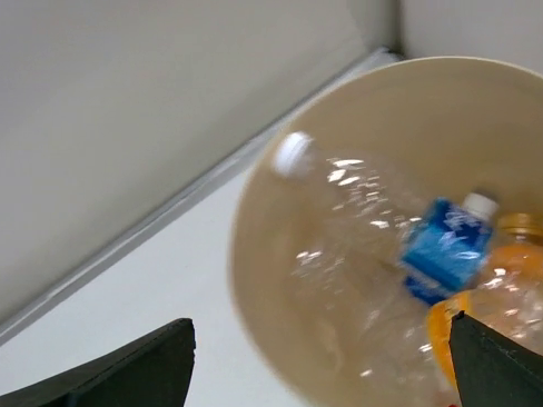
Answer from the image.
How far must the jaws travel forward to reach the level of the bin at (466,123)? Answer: 20.4 cm
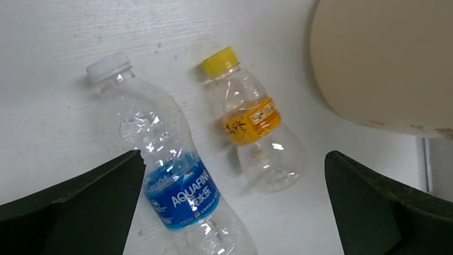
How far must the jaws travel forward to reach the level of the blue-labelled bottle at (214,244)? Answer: 0.9 cm
